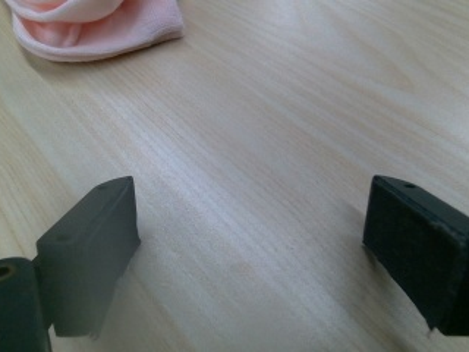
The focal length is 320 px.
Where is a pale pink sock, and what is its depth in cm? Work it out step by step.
Position in the image: (68, 30)
Endpoints: (13, 30), (181, 30)
Size in pixels = 181 - 13 = 168 px
True size ≈ 7.4 cm
Depth = focal length * true size / size in pixels = 320 * 7.4 / 168 = 14.1 cm
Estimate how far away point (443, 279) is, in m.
0.07
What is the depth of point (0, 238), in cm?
10.6
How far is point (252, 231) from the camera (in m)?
0.11
